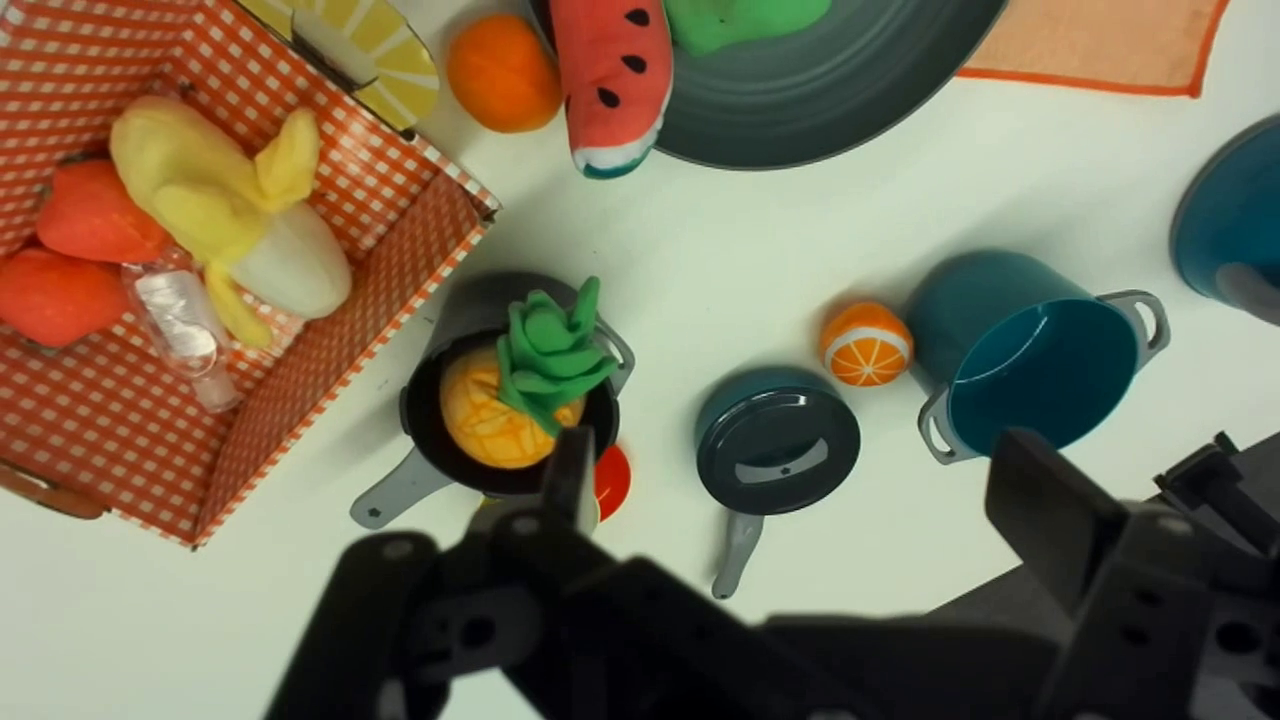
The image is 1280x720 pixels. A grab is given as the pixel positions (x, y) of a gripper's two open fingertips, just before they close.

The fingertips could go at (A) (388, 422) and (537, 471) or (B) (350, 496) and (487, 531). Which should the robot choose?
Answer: A

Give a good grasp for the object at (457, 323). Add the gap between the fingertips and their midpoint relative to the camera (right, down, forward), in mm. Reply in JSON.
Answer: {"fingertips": [[391, 379], [547, 431]], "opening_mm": 90, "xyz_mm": [-94, 25, 406]}

